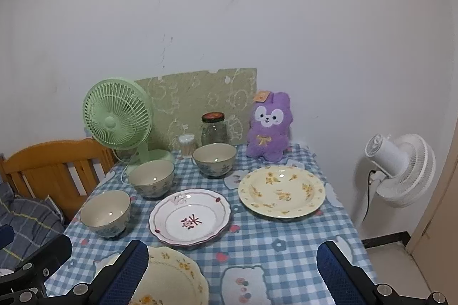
<question>In the camera image, which one lacks the other on its right side: the green fan at (117,108) or the white fan at (405,161)?</question>
<answer>the white fan</answer>
<question>If x-coordinates increased from the right edge toward the left edge, would the white fan at (405,161) have a lower x-coordinate than the red lid at (209,117)?</question>
<answer>yes</answer>
<question>If the photo is cropped starting at the upper edge, would the green fan at (117,108) be removed before the white fan at (405,161)?</question>
<answer>yes</answer>
<question>To correct an aim that landed on the red lid at (209,117) when the green fan at (117,108) was the target, which way in the image should it move, right or left?</question>
<answer>left</answer>
